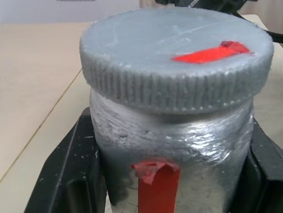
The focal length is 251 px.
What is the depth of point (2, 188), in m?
0.275
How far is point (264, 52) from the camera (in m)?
0.056
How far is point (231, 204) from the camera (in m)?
0.073
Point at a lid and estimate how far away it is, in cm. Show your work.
Location: (177, 57)
Endpoints: (81, 60), (270, 60)
Span in the image = 270 - 81 = 189 px
Actual span ≈ 4.3 cm
Distance from the camera = focal length * actual span / span in the image = 251 * 4.3 / 189 = 5.7 cm
